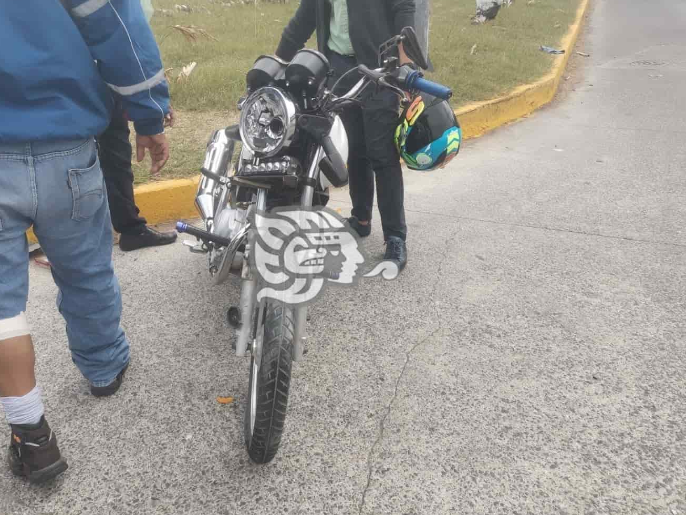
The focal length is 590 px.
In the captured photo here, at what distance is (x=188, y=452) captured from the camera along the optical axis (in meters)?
1.96

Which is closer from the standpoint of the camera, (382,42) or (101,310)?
(101,310)

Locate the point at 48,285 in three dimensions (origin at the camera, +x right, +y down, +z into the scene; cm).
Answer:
(-152, 15, 301)

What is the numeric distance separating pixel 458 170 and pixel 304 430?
10.8 feet

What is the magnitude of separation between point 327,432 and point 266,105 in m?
1.15

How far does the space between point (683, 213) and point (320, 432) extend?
3.10 metres

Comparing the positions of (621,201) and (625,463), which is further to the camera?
(621,201)

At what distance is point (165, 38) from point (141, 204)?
5862 millimetres

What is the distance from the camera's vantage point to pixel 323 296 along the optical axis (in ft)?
9.50

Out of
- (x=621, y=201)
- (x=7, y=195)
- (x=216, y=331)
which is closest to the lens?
(x=7, y=195)

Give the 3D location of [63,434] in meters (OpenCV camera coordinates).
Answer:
(-0.98, 0.62, 2.03)

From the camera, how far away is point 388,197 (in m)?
3.14

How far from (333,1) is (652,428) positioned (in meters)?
2.39

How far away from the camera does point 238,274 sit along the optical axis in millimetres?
2491

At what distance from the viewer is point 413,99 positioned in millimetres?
2529

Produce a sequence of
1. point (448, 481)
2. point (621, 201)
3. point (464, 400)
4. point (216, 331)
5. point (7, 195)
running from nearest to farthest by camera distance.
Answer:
point (7, 195)
point (448, 481)
point (464, 400)
point (216, 331)
point (621, 201)

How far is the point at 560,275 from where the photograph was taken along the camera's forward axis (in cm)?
315

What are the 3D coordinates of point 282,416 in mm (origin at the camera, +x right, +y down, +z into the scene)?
(-186, 484, 1799)

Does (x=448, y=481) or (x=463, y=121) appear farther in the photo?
(x=463, y=121)

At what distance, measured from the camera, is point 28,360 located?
1.76m

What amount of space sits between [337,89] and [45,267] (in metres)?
1.84

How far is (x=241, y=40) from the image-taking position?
9119 millimetres

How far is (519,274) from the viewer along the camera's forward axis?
125 inches
